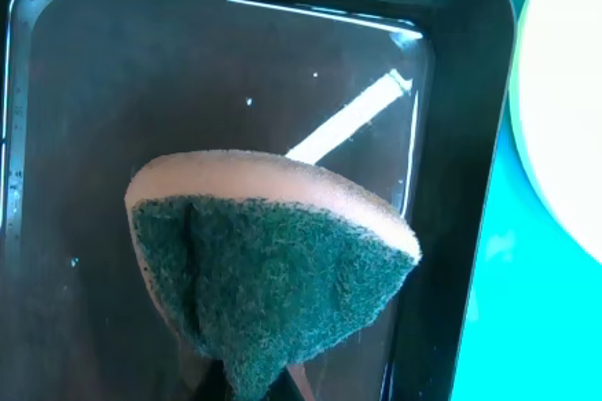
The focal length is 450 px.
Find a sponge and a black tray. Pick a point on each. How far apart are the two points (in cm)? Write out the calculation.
Sponge: at (276, 250), depth ≈ 7.8 cm
Black tray: at (456, 8), depth ≈ 16.0 cm
Offset in the image plane ≈ 10.9 cm
Depth offset = 16.0 - 7.8 = 8.2 cm
Straight-line distance = √(offset in the image plane² + depth offset²) = √(10.9² + 8.2²) = 13.6 cm
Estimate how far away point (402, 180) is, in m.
0.188
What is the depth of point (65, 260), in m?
0.186
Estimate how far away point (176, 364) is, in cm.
19.3
